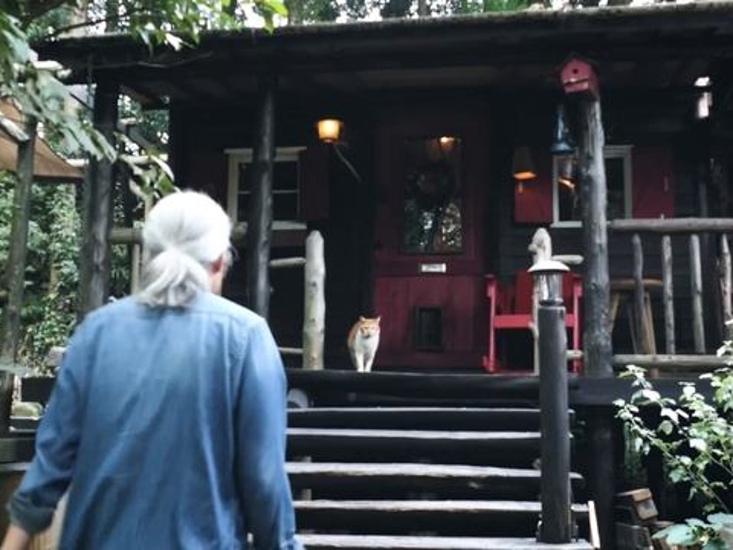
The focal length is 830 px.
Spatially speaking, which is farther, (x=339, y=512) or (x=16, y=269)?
(x=16, y=269)

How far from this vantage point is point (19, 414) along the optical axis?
11316 millimetres

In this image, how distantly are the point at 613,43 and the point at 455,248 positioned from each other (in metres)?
2.79

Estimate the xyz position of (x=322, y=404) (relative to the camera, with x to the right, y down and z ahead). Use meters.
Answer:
(-0.35, 1.03, 6.63)

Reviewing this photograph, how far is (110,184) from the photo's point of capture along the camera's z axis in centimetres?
670

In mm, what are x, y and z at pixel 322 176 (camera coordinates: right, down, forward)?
(-453, -1024, 8600)

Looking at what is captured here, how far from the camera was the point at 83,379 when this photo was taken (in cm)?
196

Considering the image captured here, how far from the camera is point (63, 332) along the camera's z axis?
1474cm

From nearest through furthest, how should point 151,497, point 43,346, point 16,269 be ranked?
point 151,497 → point 16,269 → point 43,346

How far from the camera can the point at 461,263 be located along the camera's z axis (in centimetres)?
844

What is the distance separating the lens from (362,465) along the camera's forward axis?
5056 mm

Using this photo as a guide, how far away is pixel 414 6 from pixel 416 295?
10.2m

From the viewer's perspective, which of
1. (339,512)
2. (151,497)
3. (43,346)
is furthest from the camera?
(43,346)

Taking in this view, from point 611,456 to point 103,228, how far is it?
14.0 ft

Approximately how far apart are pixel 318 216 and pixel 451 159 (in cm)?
151

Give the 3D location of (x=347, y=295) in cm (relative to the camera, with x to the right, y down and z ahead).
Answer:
(-20, 22, 865)

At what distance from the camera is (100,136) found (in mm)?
4334

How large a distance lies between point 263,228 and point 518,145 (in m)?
3.08

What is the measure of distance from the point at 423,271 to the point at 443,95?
181cm

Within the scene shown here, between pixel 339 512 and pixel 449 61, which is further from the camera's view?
pixel 449 61

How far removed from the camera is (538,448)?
510cm

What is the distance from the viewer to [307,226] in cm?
866

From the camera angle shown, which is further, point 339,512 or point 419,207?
point 419,207
